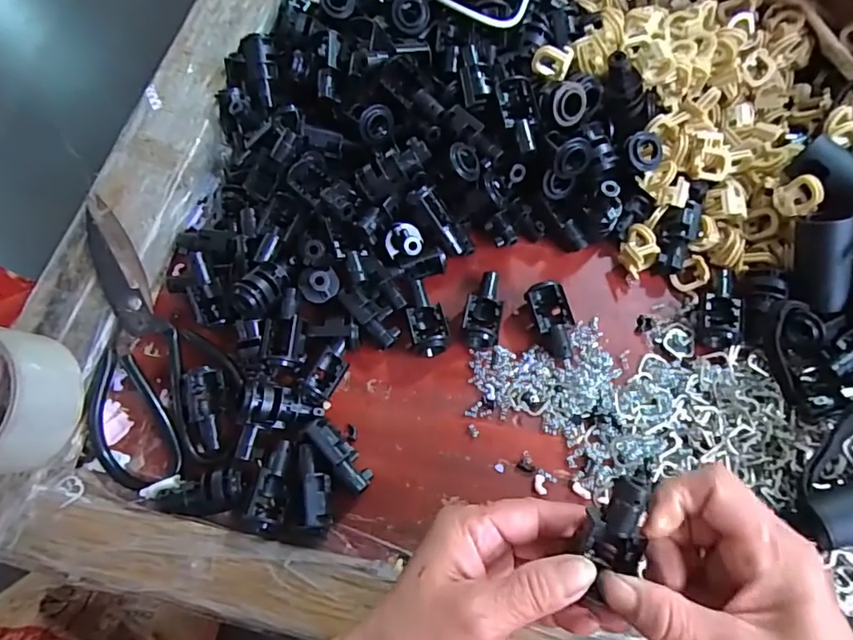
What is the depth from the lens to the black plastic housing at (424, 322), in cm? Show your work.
Opposite edges: (416, 277), (433, 357)
True size parallel to the image plane ≈ 5.6 cm
Apparent size = sqrt((433 - 416)^2 + (357 - 277)^2) = 82 px
Focal length ≈ 530 px
Distance = focal length * true size / apparent size = 530 * 5.6 / 82 = 36.2 cm
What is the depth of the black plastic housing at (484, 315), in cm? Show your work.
Opposite edges: (489, 271), (476, 351)
True size parallel to the image plane ≈ 5.6 cm
Apparent size = sqrt((489 - 476)^2 + (351 - 271)^2) = 81 px
Distance = focal length * true size / apparent size = 530 * 5.6 / 81 = 36.6 cm
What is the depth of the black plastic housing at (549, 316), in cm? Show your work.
Opposite edges: (539, 282), (568, 358)
True size parallel to the image plane ≈ 5.6 cm
Apparent size = sqrt((568 - 539)^2 + (358 - 282)^2) = 81 px
Distance = focal length * true size / apparent size = 530 * 5.6 / 81 = 36.6 cm
